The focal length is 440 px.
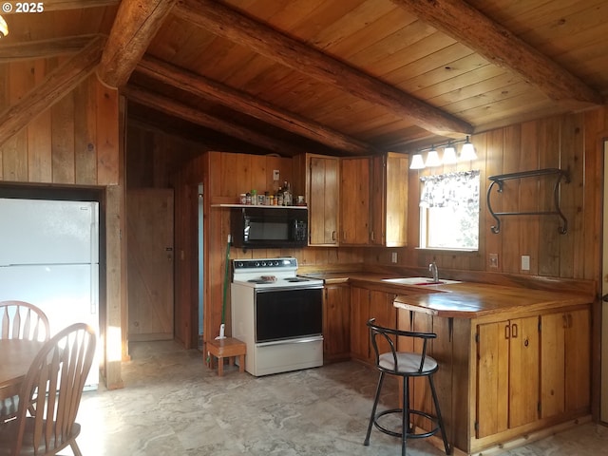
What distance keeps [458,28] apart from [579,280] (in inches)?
79.0

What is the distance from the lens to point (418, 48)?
9.49ft

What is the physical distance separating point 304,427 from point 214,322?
170 cm

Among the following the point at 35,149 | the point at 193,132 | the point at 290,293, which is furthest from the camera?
the point at 193,132

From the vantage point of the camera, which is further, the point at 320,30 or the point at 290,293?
the point at 290,293

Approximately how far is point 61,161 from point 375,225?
2.97m

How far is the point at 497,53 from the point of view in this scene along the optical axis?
8.40ft

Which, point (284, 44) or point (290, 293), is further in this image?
point (290, 293)

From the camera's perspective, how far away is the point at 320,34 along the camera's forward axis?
9.85ft

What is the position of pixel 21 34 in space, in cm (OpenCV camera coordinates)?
(-208, -142, 323)

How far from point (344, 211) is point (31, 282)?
9.76 feet

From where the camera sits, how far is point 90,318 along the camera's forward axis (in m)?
3.57

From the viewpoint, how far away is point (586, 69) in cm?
284

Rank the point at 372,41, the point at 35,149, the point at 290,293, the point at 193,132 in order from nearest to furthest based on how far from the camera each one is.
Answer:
the point at 372,41, the point at 35,149, the point at 290,293, the point at 193,132

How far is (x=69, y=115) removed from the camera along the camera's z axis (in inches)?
142

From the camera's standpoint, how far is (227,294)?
4.42 metres

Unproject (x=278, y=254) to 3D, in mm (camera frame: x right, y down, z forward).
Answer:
(-273, 284, 4758)

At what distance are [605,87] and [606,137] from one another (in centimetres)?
34

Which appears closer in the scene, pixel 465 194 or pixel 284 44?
pixel 284 44

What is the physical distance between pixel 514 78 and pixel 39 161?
3.63m

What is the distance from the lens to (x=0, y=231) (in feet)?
10.8

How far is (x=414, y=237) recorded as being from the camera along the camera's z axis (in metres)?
4.53

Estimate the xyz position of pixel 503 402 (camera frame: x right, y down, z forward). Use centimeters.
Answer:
(123, 107, 270)
